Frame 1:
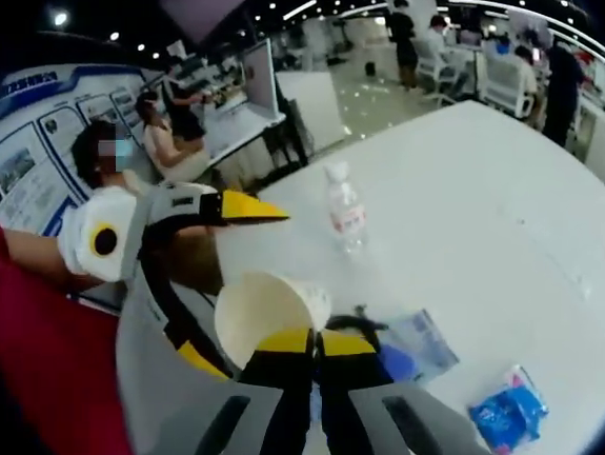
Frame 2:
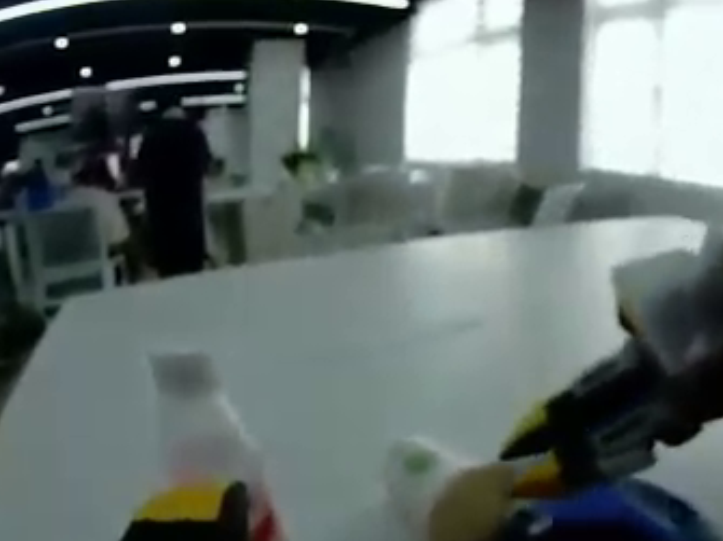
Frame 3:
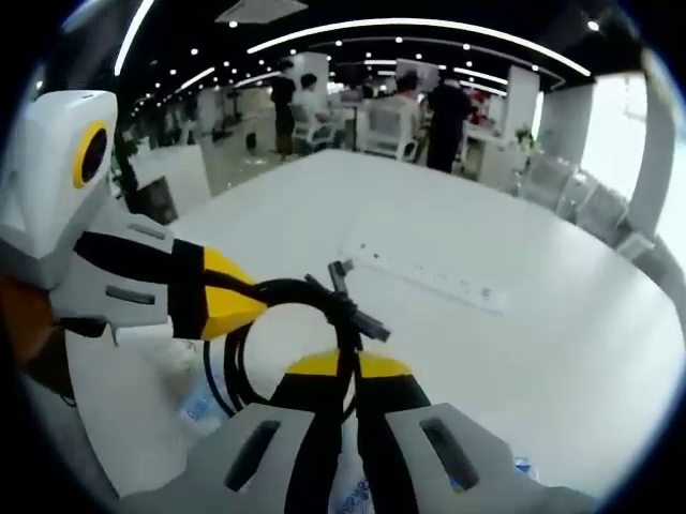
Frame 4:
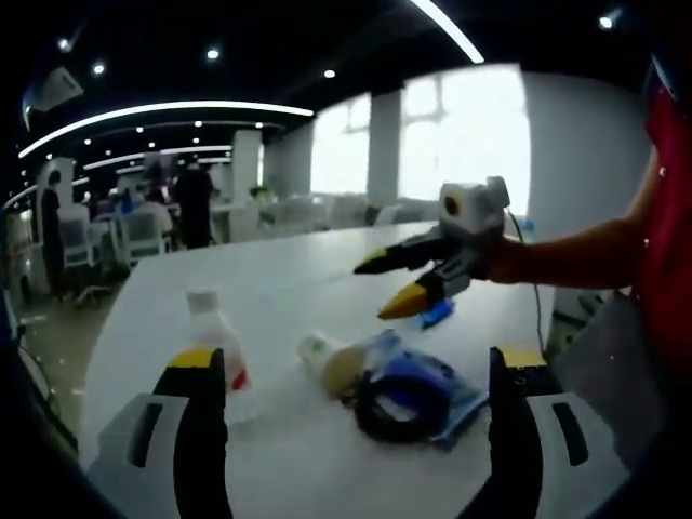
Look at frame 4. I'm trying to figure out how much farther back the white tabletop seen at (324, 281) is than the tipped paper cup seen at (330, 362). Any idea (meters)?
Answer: by 0.385 m
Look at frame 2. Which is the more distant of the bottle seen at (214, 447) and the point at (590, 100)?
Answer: Farther: the point at (590, 100)
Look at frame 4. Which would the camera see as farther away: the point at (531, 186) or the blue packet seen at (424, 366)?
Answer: the point at (531, 186)
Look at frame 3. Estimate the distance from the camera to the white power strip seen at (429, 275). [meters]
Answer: Estimated at 0.356 m.
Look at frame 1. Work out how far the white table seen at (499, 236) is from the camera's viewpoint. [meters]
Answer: About 0.304 m.
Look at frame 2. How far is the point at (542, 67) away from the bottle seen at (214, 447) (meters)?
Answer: Around 3.479 m.
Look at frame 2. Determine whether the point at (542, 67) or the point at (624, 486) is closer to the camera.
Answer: That would be the point at (624, 486).
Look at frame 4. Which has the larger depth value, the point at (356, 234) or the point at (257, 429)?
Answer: The point at (356, 234) is the farther one.
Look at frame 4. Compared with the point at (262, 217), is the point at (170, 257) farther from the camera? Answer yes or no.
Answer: no
